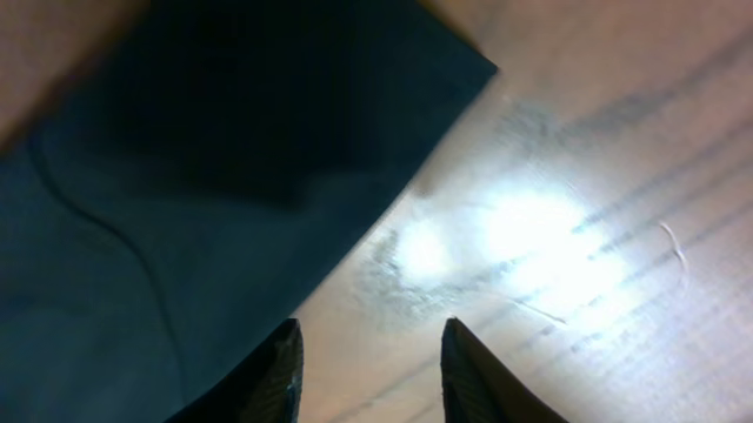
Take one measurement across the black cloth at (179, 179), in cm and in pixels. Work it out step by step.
Real span ≈ 9.7 cm
Edges: (82, 86), (304, 298)
Span in pixels = √((304 − 82)² + (298 − 86)²) = 307 px
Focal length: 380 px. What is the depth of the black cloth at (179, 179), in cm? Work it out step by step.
Depth = focal length × real span / span in pixels = 380 × 9.7 / 307 = 12.0 cm
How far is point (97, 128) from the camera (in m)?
0.12
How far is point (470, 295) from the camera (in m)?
0.14
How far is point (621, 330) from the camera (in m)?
0.15
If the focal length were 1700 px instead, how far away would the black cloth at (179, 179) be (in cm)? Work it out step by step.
Depth = focal length × real span / span in pixels = 1700 × 9.7 / 307 = 53.7 cm
